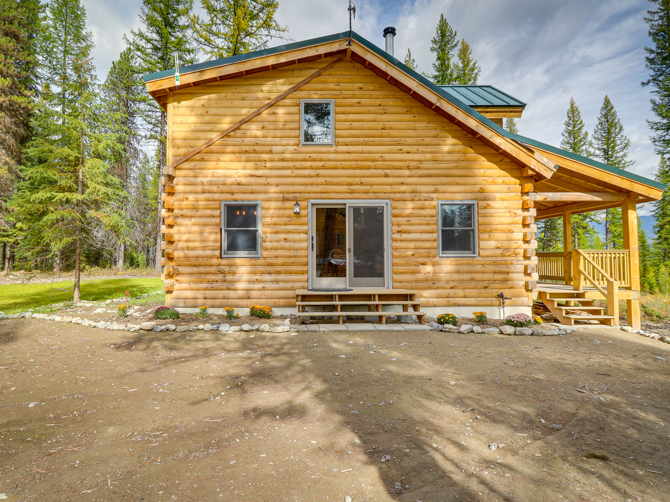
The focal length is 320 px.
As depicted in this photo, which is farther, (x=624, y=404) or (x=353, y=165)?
(x=353, y=165)

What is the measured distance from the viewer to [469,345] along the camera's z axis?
594 cm

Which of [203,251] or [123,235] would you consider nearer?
[203,251]

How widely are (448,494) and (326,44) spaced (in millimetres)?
9065

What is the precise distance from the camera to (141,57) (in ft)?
59.4

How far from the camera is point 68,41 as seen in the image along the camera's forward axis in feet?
55.6

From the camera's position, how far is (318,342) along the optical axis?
6025mm

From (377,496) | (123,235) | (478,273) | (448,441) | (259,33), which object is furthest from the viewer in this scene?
(259,33)

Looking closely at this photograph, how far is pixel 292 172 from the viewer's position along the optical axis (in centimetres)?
822

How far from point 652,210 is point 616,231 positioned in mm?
8122

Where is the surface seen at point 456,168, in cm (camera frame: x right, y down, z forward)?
(316, -215, 818)

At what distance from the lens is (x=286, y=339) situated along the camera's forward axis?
620 centimetres

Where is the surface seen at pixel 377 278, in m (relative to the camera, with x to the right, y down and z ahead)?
(1.13, 0.71, 8.27)

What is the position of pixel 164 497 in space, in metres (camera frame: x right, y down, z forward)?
(-1.13, 1.64, 2.23)

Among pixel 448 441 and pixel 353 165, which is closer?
pixel 448 441

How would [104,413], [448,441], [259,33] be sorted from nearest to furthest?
1. [448,441]
2. [104,413]
3. [259,33]

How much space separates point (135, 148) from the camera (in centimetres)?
2063

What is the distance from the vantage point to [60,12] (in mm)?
16492

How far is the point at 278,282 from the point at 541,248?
28128mm

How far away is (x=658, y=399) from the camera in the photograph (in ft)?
12.4

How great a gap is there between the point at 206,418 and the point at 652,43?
26.6 metres

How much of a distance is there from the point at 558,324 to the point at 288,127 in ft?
27.6

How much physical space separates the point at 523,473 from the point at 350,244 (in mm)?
6235
